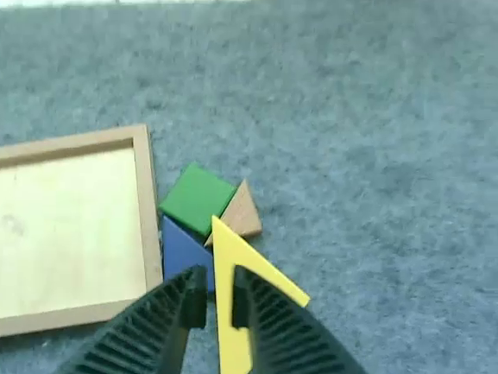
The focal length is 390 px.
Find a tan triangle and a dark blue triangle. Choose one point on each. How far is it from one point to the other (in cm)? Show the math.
Tan triangle: pixel (244, 218), depth ≈ 21.6 cm
Dark blue triangle: pixel (179, 247), depth ≈ 21.9 cm
Difference in the image plane ≈ 4.0 cm
Depth difference = 21.9 − 21.6 = 0.3 cm
Straight-line distance = √(difference in the image plane² + depth difference²) = √(4.0² + 0.3²) = 4.0 cm
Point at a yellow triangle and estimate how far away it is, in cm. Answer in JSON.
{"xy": [230, 252], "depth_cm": 20.6}
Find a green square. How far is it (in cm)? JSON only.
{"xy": [198, 199], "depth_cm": 22.3}
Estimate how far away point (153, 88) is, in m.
0.256
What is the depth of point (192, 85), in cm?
25.3
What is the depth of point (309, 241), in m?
0.214
